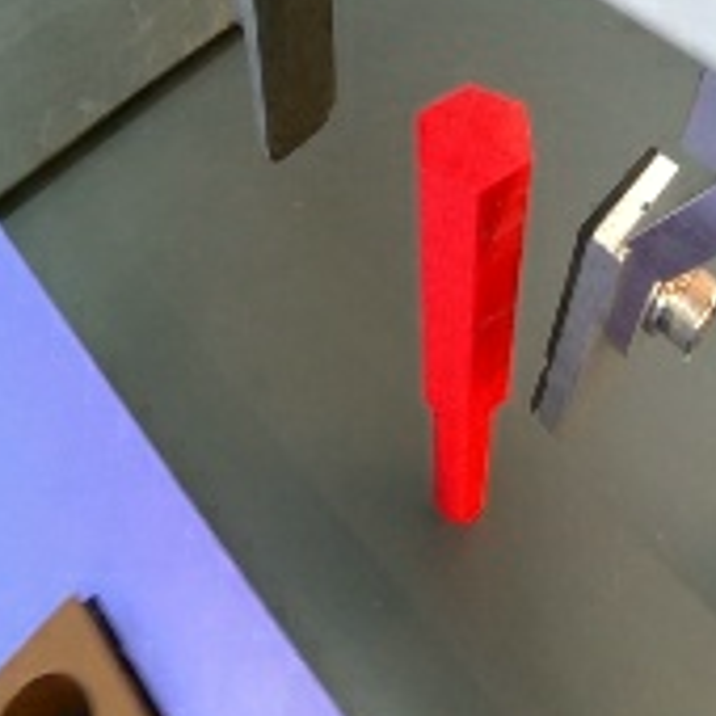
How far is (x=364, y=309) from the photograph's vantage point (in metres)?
0.232

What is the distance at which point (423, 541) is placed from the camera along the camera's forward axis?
18.9cm

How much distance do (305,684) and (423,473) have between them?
86 mm

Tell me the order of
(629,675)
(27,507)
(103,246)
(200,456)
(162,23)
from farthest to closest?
(162,23) → (103,246) → (200,456) → (629,675) → (27,507)

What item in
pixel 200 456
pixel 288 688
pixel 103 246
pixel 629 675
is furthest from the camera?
pixel 103 246

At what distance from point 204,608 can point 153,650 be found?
0.011m

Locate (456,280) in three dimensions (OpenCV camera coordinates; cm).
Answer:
(1.9, -1.1, 12.5)

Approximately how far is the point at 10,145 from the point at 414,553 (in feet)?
0.676

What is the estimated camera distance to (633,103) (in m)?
0.271

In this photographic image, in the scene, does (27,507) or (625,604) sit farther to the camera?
(625,604)

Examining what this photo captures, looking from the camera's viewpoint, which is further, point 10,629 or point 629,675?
point 629,675

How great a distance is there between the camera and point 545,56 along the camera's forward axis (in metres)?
0.291

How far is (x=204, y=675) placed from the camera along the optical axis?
12.2 cm

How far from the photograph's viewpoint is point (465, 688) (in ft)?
0.553

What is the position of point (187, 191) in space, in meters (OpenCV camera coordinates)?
(-0.069, -0.050, 0.270)

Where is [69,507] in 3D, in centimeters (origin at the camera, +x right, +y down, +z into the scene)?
(-6.2, 2.4, 14.2)

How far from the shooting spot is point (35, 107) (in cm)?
27.3

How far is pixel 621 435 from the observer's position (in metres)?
0.199

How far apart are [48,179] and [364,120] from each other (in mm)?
135

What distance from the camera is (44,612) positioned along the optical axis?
0.132 m

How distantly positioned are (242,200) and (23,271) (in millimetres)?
101

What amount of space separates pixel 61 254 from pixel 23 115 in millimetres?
50

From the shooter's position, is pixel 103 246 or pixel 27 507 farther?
pixel 103 246
